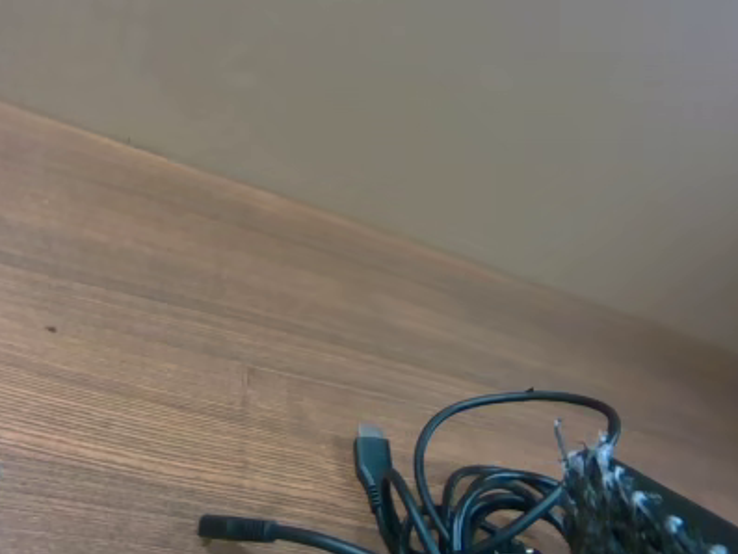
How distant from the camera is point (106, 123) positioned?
1.816ft

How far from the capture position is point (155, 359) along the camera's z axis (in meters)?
0.34

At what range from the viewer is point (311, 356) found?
422 mm

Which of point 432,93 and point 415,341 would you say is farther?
point 432,93

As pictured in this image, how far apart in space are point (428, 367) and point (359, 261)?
5.56 inches

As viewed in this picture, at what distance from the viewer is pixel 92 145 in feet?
1.71

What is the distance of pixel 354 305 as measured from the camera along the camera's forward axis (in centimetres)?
50.6

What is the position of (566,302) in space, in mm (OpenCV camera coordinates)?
(226, 29, 738)

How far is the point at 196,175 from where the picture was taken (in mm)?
573

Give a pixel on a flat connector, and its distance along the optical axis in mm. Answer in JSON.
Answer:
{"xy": [370, 450], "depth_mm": 353}

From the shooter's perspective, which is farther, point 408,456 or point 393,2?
point 393,2

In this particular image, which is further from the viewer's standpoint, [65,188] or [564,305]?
[564,305]

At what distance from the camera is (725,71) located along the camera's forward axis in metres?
0.64

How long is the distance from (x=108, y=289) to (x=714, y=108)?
2.043ft

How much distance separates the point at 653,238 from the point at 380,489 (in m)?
0.54

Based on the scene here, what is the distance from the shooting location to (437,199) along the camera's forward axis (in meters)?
0.67

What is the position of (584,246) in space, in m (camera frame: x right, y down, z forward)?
(0.245, -0.036, 0.732)

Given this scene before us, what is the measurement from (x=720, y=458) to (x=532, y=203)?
11.62 inches
